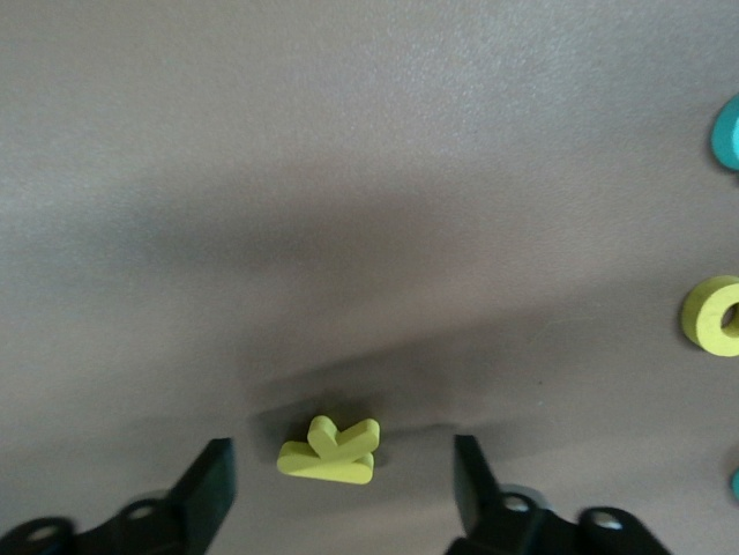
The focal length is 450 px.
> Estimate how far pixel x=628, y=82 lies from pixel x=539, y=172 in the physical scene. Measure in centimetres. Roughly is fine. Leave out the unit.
3
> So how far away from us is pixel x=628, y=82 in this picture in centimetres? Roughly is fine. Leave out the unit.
12
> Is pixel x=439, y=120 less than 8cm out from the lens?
no
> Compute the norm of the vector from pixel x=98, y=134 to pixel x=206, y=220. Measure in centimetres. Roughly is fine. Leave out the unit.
4
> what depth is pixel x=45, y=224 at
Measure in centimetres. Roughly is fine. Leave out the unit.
14
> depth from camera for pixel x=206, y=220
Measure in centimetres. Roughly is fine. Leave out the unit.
13
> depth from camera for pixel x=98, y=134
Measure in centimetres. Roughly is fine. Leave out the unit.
13
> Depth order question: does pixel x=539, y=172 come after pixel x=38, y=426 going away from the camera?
no
